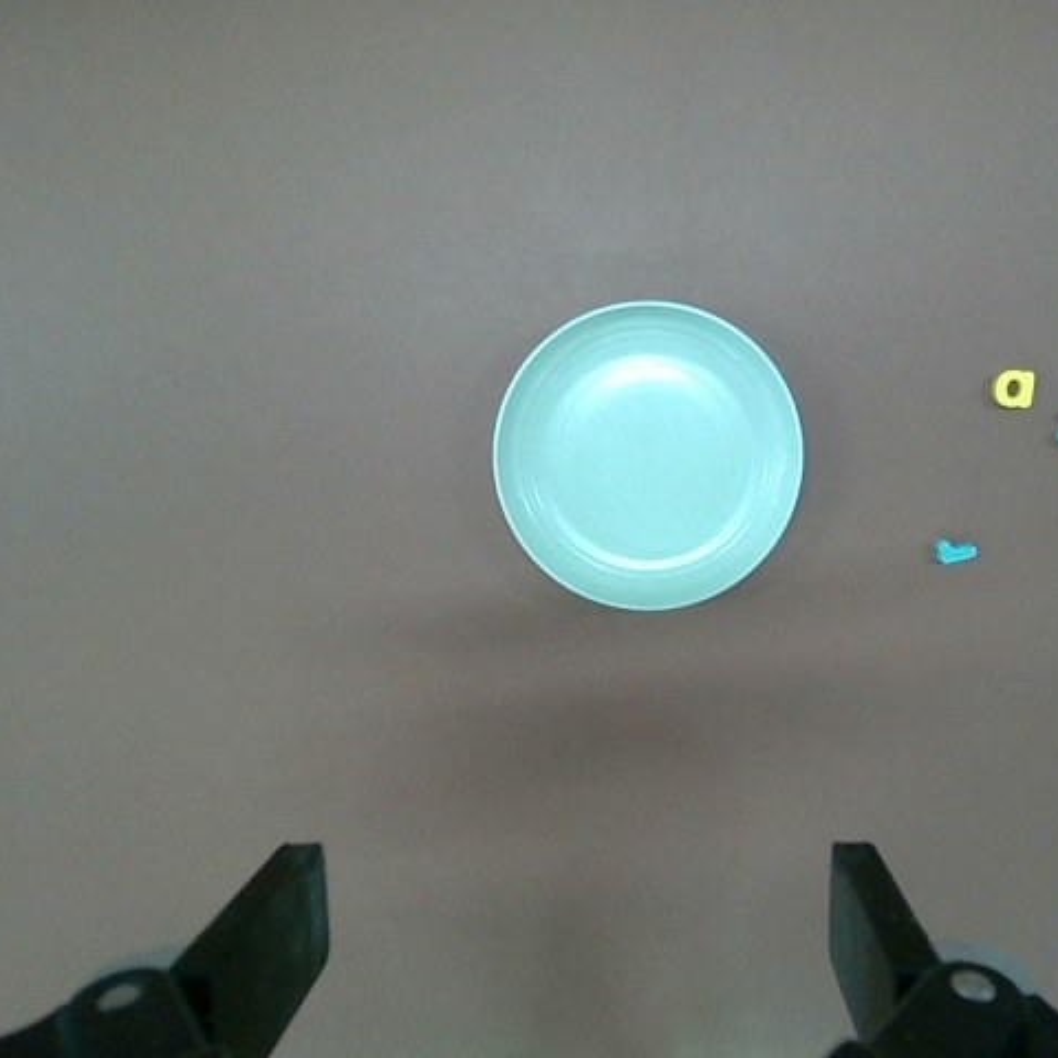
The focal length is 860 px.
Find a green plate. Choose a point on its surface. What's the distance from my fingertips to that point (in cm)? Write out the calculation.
Where the fingertips would meet: pixel (581, 861), depth ≈ 16.4 cm
Green plate: pixel (651, 446), depth ≈ 56.2 cm
Ahead = object depth − fingertip depth = 56.2 − 16.4 = 39.8 cm
Right of the fingertips ≈ 2.1 cm
Down from the fingertips ≈ -12.3 cm
Distance = √(ahead² + right² + down²) = √(39.8² + 2.1² + (-12.3)²) = 41.7 cm
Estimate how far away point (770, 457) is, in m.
0.555
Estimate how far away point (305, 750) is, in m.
0.601
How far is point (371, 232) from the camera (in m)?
0.544
